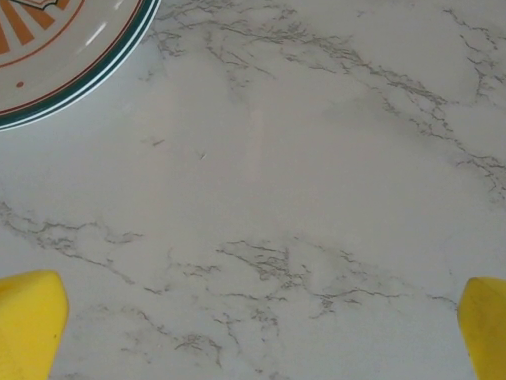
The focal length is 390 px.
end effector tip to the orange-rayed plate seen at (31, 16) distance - 193mm.
